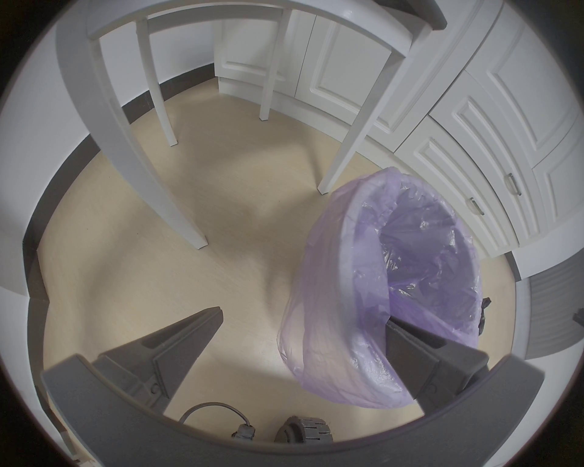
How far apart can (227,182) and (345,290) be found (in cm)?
38.6

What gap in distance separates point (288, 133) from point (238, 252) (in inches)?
17.63

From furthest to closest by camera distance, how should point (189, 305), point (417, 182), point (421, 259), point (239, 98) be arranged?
1. point (239, 98)
2. point (189, 305)
3. point (421, 259)
4. point (417, 182)

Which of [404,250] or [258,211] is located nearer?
[404,250]

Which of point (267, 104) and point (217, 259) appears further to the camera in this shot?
point (267, 104)

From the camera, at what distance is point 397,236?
21.3cm

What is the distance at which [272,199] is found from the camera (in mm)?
383

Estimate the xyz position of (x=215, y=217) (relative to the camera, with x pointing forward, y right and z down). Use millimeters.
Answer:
(337, -173, -38)

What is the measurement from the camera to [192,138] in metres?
0.411

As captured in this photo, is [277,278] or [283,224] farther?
[283,224]

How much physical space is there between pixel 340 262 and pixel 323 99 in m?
0.574

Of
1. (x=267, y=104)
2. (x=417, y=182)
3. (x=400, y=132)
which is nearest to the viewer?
(x=417, y=182)

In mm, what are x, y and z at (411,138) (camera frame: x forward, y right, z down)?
(376, 383, -308)

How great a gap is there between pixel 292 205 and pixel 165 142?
481mm

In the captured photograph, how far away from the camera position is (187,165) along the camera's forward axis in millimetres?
372

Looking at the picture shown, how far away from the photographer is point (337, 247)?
103mm

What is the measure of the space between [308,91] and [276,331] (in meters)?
0.692

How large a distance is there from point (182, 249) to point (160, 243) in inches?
2.30

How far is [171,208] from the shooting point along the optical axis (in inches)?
6.62

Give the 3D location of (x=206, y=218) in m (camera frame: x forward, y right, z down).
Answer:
(0.331, -0.192, -0.036)

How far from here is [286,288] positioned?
315mm

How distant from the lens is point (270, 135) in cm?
47.5

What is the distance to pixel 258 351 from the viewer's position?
25.7cm
